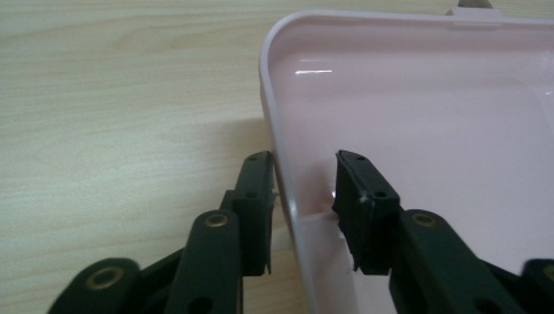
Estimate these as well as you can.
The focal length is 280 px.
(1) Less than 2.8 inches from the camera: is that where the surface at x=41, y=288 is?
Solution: no
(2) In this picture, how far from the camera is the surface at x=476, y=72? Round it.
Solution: 7 inches
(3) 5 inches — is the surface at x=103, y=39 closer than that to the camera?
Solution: no
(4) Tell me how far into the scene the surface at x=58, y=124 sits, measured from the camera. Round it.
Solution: 6 inches
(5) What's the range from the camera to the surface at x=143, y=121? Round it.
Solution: 7 inches
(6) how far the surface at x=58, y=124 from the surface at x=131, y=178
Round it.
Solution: 2 inches
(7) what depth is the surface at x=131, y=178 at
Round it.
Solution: 7 inches
